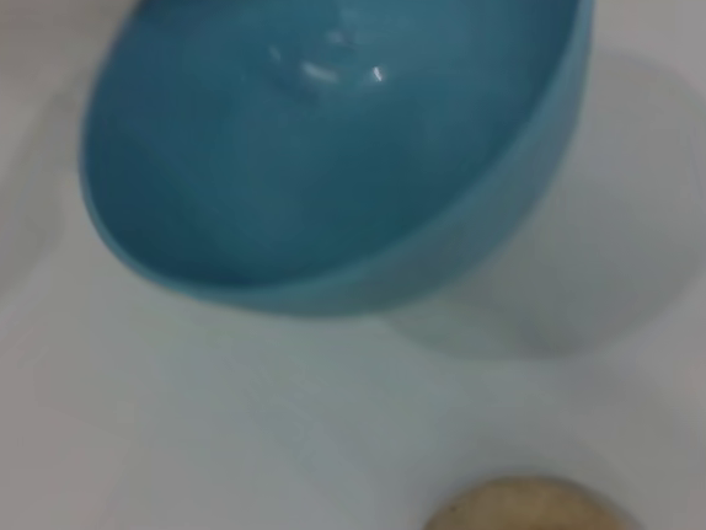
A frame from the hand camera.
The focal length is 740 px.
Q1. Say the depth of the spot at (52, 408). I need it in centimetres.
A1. 32.6 cm.

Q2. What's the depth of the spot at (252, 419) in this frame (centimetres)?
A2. 29.6 cm.

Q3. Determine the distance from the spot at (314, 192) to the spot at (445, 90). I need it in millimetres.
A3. 69 mm.

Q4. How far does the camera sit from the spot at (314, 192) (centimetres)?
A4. 30.8 cm.

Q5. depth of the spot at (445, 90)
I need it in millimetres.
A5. 307 mm.

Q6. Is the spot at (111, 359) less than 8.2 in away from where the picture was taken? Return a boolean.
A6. False

